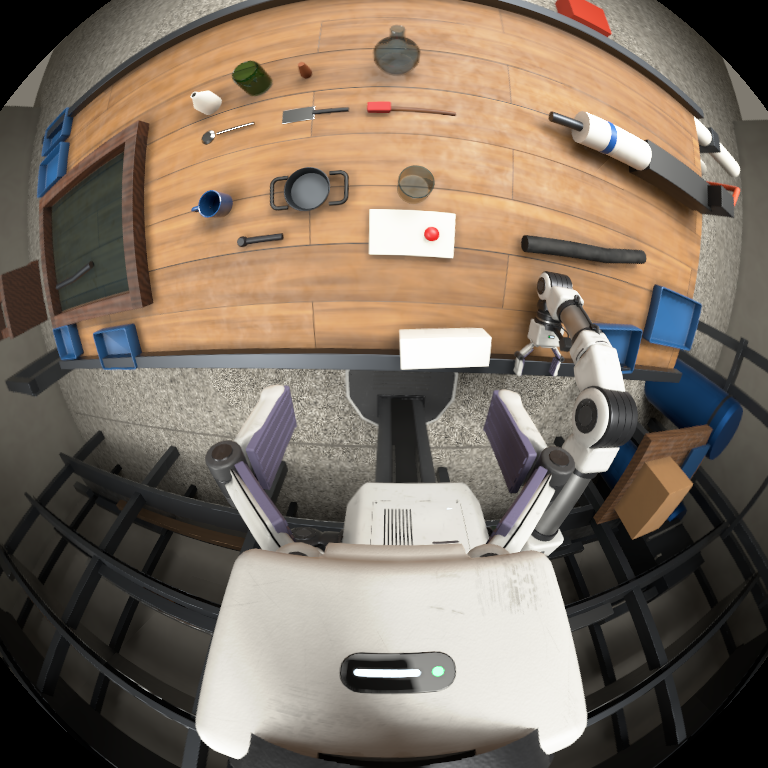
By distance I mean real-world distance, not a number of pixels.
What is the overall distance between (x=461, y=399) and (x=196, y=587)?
2600 millimetres

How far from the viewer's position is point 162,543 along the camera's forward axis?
63.13 inches

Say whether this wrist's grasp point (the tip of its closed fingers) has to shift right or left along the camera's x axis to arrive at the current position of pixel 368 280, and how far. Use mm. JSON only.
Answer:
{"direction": "left", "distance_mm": 38}

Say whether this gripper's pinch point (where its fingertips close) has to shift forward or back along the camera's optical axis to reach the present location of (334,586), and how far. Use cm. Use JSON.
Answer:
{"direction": "back", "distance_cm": 9.2}

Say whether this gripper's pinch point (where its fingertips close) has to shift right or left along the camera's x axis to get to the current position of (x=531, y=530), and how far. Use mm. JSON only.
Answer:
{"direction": "right", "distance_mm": 43}

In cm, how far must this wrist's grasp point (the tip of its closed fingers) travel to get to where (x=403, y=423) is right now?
109.3

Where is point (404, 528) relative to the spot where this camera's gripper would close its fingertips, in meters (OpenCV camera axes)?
(0.040, 0.292, 0.408)

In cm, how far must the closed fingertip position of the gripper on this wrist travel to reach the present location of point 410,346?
47.0

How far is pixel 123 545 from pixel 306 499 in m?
2.148

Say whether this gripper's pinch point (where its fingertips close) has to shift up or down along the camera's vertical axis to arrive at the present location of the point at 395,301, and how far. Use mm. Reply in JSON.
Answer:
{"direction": "up", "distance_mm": 196}

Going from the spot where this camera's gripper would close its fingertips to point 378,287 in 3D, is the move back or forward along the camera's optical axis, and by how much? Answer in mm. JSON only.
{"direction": "forward", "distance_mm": 467}

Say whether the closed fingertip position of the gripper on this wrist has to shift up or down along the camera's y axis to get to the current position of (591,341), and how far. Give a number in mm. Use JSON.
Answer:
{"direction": "up", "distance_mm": 82}

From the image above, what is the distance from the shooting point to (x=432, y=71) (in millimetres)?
345

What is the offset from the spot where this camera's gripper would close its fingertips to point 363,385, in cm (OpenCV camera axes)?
(-10.4, -0.4, 125.1)

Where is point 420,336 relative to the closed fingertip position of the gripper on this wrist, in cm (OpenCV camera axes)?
(7.4, -11.3, 46.2)

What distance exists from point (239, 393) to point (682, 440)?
2745mm

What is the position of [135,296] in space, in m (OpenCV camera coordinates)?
(-0.686, -0.241, 0.545)

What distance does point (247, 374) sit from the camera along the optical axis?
1654mm

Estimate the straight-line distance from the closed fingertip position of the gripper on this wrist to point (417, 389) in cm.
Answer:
126.5

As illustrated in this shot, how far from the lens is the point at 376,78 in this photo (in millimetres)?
360
